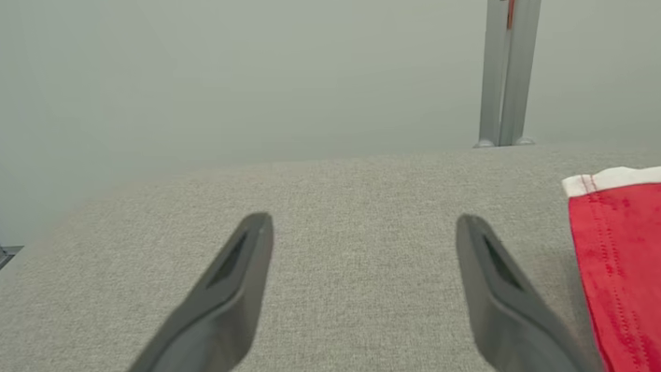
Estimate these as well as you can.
1. What's the camera's distance to the surface at <96, 81> in centimeters?
75.8 cm
2. Let me know whether the surface at <490, 150> is farther from the camera than 70 cm. (Y/N)
N
3. For the surface at <583, 127> and the surface at <118, 294>, which is farther from the camera?
the surface at <583, 127>
4. Is the surface at <96, 36> nearer the camera than the surface at <591, 178>, or is it the reverse?
the surface at <591, 178>
5. what is distance of the surface at <35, 114> to the camera
[centimeters]
79.2 cm
